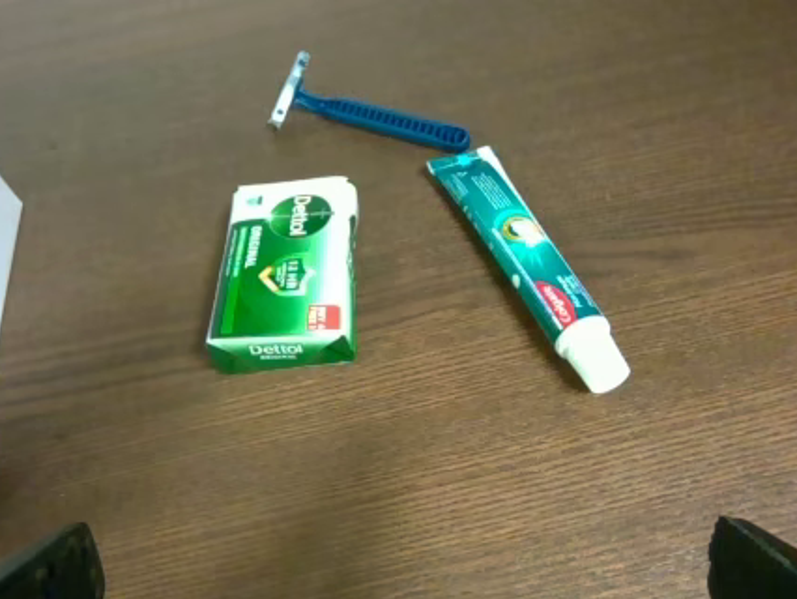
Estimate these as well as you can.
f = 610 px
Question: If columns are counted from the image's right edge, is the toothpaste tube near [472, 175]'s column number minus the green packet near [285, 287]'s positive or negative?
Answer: negative

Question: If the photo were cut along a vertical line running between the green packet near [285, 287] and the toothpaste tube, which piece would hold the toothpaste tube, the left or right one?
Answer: right

